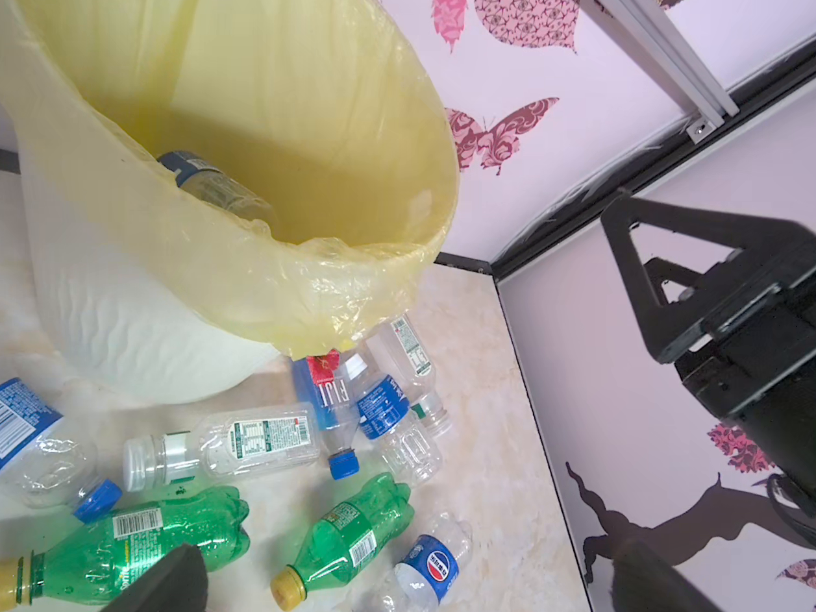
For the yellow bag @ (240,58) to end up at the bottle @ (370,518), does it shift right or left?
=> Right
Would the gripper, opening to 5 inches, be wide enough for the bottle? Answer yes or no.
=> Yes
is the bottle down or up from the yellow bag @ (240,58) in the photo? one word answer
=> Down
